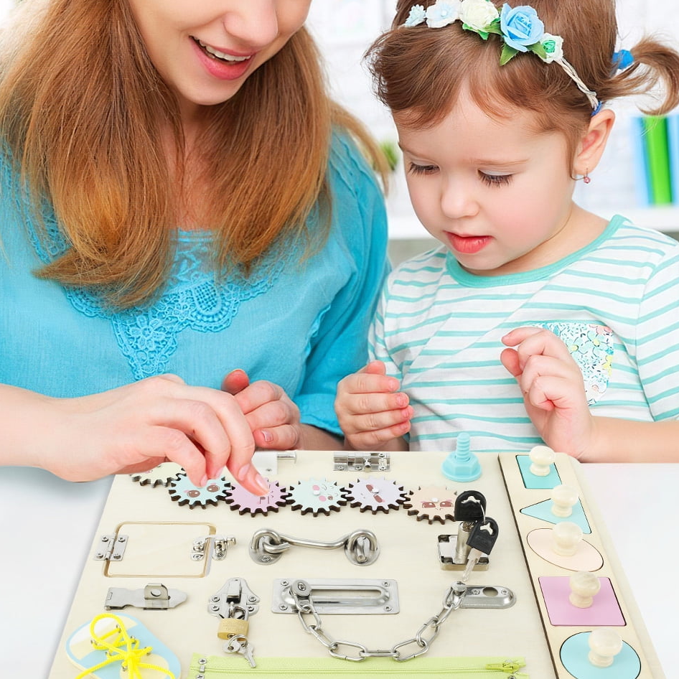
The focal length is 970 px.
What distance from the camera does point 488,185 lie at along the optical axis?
1110mm

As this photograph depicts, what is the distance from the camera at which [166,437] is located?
2.62ft

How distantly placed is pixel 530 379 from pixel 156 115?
1.88 ft

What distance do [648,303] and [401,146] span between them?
0.34m

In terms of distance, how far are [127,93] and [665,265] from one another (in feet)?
2.22

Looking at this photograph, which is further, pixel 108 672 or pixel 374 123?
pixel 374 123

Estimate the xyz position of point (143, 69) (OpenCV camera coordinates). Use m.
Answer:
(-0.24, -0.33, 1.17)

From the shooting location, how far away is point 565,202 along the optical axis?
3.84ft

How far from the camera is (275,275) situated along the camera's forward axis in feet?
4.15

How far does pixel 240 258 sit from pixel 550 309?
391mm

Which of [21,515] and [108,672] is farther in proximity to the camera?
[21,515]

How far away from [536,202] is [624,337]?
0.19 metres

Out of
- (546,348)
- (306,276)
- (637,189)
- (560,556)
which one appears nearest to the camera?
(560,556)

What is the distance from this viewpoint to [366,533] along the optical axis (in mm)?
793

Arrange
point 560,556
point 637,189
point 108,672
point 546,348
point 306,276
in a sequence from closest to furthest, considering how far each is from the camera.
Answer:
point 108,672 < point 560,556 < point 546,348 < point 306,276 < point 637,189

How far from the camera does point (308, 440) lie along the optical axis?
4.04ft

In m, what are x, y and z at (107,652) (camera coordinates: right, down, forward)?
(-0.16, 0.21, 0.66)

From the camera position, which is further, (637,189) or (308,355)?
(637,189)

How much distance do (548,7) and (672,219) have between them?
1.97 metres

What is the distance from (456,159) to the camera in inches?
43.3

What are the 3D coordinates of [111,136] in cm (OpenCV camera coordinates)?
(-27, -24, 116)

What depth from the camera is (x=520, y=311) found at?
1.21 metres

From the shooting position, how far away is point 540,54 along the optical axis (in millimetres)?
1089
